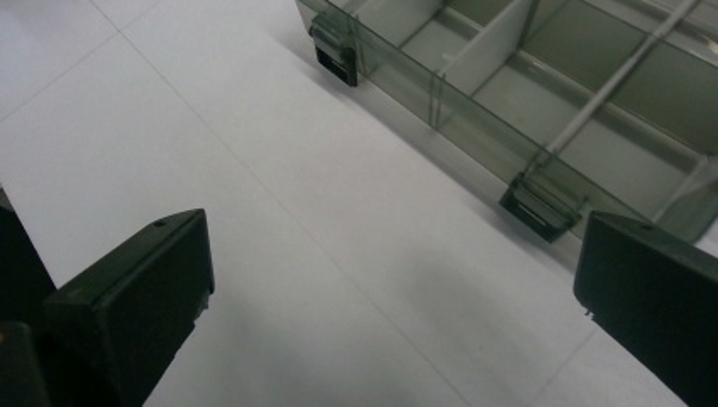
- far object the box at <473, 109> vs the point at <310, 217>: The point at <310, 217>.
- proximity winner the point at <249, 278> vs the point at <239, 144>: The point at <249, 278>.
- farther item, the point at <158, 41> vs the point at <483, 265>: The point at <158, 41>.
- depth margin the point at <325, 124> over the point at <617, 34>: 0.045 meters.
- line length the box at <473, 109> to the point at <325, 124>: 0.080 meters.
